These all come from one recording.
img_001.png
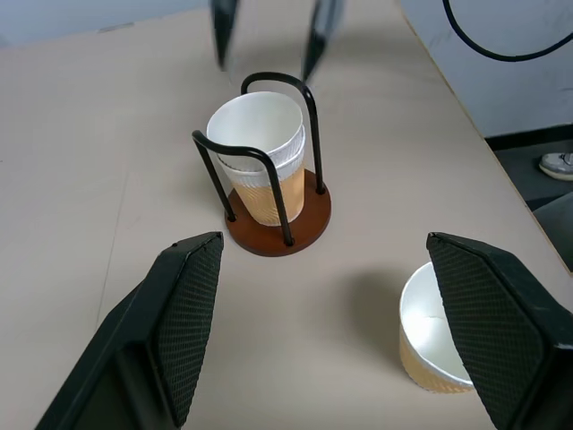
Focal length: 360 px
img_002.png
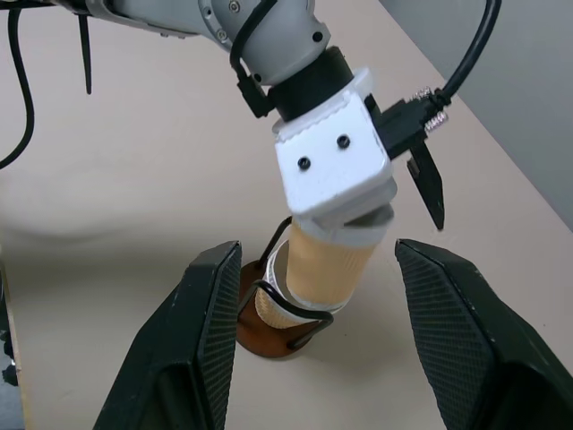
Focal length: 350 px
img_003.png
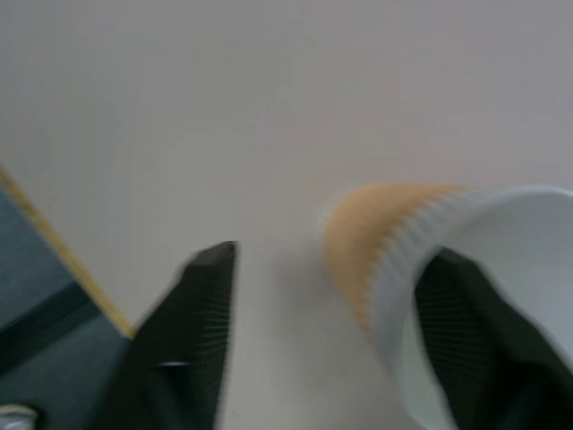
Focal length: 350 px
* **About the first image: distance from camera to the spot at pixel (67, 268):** 0.334 m
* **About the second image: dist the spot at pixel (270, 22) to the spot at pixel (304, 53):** 0.023 m
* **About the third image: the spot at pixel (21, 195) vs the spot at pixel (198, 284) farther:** The spot at pixel (21, 195)
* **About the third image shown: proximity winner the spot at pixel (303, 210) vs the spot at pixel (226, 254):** The spot at pixel (226, 254)
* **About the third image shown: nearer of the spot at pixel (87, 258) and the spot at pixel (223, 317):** The spot at pixel (223, 317)
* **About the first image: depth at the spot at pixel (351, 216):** 0.334 m
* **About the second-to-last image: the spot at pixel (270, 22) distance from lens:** 0.183 m
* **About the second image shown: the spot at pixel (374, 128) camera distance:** 0.152 m
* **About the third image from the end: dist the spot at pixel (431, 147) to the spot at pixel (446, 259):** 0.306 m
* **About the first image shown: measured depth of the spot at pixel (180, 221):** 0.349 m
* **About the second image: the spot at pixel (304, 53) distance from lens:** 0.188 m
